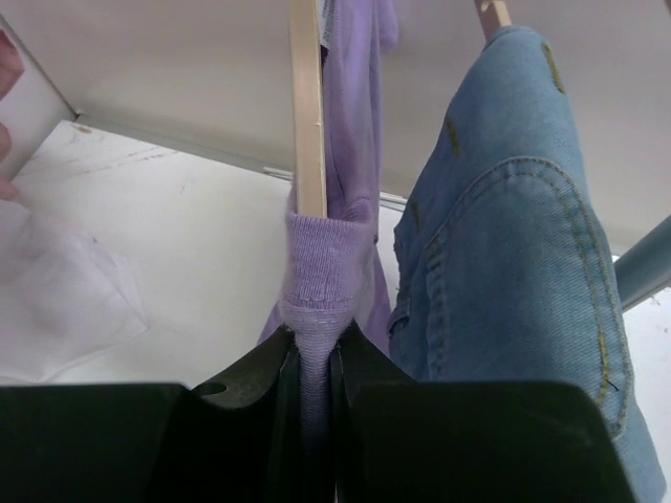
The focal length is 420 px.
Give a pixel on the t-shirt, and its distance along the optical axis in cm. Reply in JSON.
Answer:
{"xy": [316, 278], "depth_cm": 10.5}

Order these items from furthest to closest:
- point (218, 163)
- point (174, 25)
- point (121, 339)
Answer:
point (218, 163) → point (121, 339) → point (174, 25)

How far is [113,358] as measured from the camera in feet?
1.79

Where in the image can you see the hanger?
(307, 115)

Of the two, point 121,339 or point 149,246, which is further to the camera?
point 149,246

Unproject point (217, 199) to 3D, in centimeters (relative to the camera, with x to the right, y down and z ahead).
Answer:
(-18.7, -8.5, 64.5)

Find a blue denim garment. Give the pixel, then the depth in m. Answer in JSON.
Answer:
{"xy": [513, 231], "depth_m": 0.177}

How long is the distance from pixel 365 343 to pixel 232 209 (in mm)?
569

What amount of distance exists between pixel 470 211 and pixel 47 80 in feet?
2.58

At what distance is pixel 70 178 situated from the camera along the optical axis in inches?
26.67

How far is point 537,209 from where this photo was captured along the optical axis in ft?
0.56

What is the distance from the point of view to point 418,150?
560 millimetres

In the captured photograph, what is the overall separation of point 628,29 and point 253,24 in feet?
1.19

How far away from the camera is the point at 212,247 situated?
60.9 centimetres

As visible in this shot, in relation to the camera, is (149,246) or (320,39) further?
(149,246)

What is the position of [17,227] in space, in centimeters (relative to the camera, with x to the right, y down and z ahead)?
(-49.1, -4.1, 62.7)

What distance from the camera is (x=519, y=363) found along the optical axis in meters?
0.16

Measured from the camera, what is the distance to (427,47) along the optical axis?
1.374ft

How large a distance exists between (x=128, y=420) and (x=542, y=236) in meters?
0.17

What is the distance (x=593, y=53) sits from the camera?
35.6 centimetres
